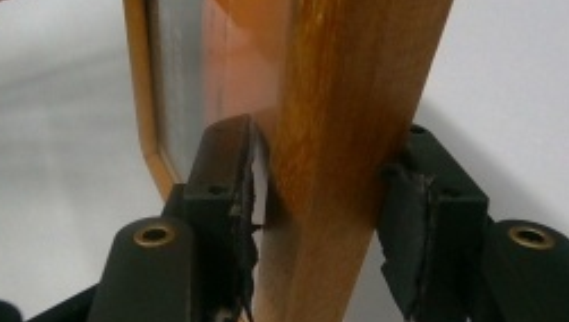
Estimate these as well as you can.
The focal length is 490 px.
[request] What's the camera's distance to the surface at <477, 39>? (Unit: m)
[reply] It's roughly 0.293 m from the lens.
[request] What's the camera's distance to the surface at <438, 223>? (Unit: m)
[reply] It's roughly 0.073 m from the lens.
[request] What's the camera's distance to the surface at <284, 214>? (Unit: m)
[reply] It's roughly 0.088 m from the lens.
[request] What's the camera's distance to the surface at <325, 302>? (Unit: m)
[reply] It's roughly 0.104 m from the lens.
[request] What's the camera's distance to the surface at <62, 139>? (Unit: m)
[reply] It's roughly 0.288 m from the lens.
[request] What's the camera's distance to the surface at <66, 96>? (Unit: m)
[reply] It's roughly 0.313 m from the lens.
